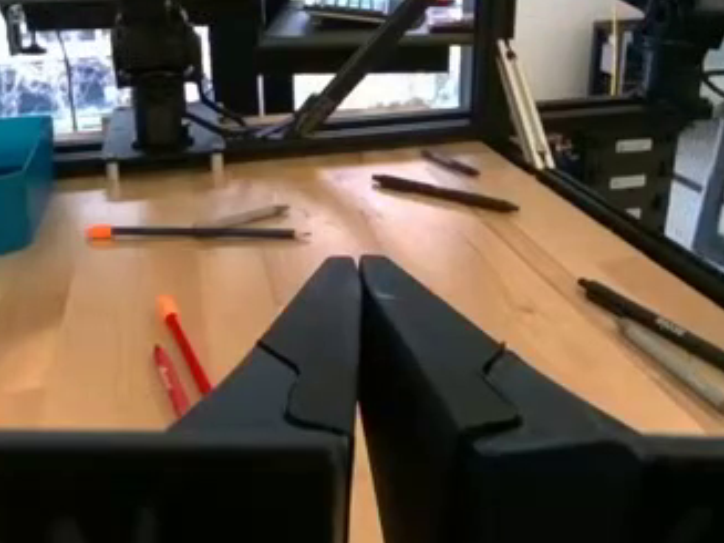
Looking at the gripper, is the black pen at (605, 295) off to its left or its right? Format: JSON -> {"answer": "right"}
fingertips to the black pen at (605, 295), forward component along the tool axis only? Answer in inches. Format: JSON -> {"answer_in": 12.4}
